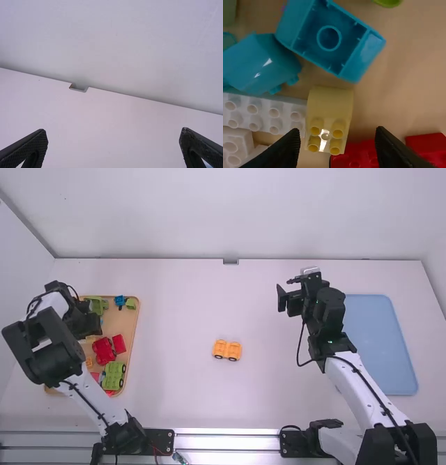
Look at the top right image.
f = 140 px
- gripper opening for the pale yellow block at (329,110): 30mm.
- the pale yellow block at (329,110) overall length: 48mm.
- the pale yellow block at (329,110) depth: 91mm.
- camera range to the blue block at (329,38): 74mm.
